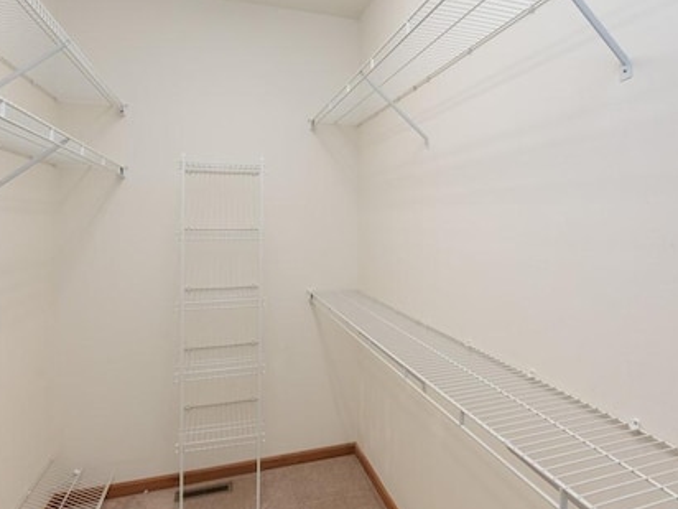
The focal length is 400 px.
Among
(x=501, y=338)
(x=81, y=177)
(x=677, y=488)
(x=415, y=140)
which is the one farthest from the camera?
(x=81, y=177)

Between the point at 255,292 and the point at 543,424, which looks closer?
the point at 543,424

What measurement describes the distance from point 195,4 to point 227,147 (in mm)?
815

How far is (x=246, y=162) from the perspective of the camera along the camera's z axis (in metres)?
2.31

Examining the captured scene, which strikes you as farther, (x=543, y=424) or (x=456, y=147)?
(x=456, y=147)

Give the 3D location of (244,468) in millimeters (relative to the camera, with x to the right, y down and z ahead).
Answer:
(-529, 1207, 2396)

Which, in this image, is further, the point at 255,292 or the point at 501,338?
the point at 255,292

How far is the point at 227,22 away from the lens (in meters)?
2.22

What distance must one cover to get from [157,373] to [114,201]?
3.14ft

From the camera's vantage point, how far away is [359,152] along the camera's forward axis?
2.46m

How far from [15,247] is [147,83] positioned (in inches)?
41.0

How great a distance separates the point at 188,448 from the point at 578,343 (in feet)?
6.95

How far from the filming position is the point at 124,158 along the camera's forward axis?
216 cm

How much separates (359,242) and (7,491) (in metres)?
1.96

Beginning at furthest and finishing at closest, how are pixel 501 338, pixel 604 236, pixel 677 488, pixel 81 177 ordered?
pixel 81 177 → pixel 501 338 → pixel 604 236 → pixel 677 488

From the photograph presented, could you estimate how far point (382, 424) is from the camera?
2.15m

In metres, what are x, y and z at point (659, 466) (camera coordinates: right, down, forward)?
(0.60, 0.39, 0.75)

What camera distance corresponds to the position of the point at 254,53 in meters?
2.27

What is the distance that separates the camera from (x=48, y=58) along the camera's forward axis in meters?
1.51

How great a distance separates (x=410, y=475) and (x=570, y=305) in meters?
1.27

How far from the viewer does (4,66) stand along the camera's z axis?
5.14 ft

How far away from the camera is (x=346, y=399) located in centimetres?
251

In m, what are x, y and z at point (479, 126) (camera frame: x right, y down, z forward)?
(0.49, -0.44, 1.31)
